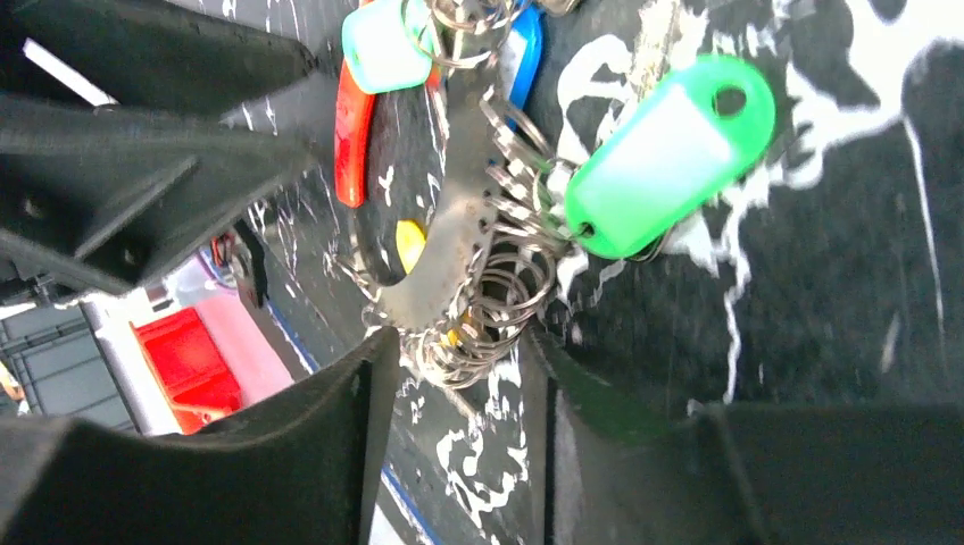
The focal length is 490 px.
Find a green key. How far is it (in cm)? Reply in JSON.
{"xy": [691, 142], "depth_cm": 8.7}
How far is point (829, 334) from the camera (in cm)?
8.9
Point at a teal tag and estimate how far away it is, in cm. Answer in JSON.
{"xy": [390, 67], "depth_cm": 13.7}
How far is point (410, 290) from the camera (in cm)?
16.0
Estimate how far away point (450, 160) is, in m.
0.131
